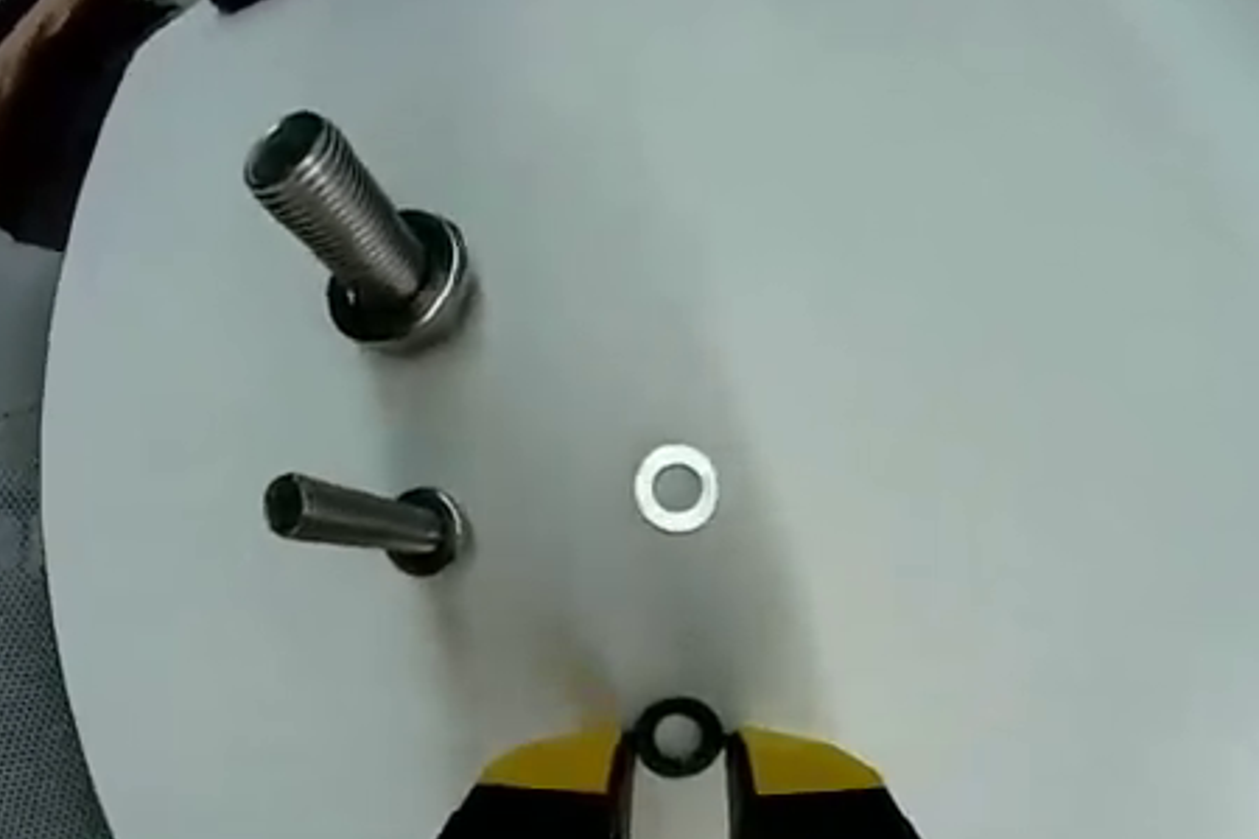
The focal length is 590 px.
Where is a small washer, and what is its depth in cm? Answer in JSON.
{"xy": [667, 460], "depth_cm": 13.3}
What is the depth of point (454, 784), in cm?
12.2
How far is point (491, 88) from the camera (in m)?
0.15
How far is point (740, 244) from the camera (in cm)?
14.1
